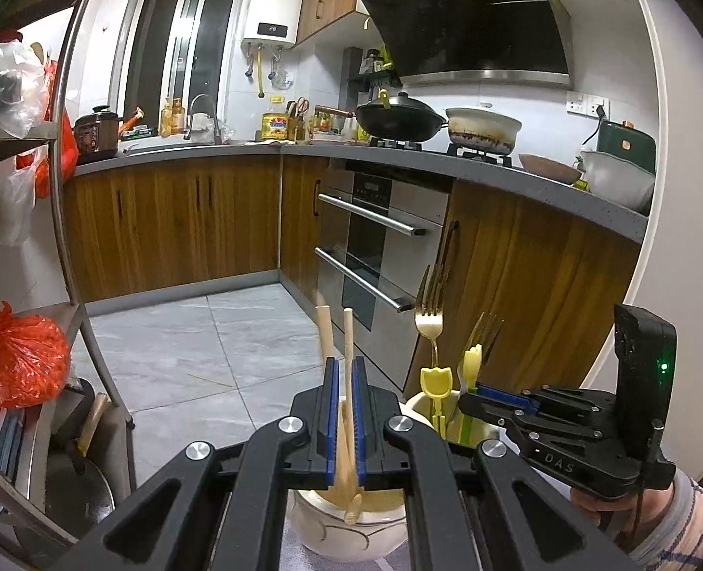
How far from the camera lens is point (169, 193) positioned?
1.159 m

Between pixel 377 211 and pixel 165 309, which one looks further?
pixel 165 309

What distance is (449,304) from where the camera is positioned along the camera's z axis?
2.210 feet

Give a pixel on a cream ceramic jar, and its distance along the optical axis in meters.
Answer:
(326, 533), 0.113 meters

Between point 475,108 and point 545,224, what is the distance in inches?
18.27

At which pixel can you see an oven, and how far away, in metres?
(374, 249), 0.889 metres

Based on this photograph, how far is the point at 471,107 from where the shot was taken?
69.3cm

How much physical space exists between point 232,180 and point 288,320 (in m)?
0.748

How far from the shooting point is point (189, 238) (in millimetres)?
1302

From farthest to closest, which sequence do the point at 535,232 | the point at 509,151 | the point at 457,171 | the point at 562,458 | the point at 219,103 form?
the point at 219,103 → the point at 509,151 → the point at 457,171 → the point at 535,232 → the point at 562,458

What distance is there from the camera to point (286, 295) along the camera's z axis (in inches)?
62.97

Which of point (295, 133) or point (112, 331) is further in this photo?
point (295, 133)

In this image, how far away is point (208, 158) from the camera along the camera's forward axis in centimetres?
119.7

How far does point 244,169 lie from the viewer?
4.349 feet

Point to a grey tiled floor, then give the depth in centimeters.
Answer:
[192, 345], 111.8 centimeters

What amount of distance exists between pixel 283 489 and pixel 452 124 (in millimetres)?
964

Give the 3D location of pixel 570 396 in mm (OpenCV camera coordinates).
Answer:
(174, 86, 175)

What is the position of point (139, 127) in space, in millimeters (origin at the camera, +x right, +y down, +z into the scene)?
(-1339, -1032, 1338)

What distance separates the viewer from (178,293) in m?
1.383

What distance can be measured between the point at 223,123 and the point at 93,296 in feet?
4.218

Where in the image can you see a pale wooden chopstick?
(348, 336)
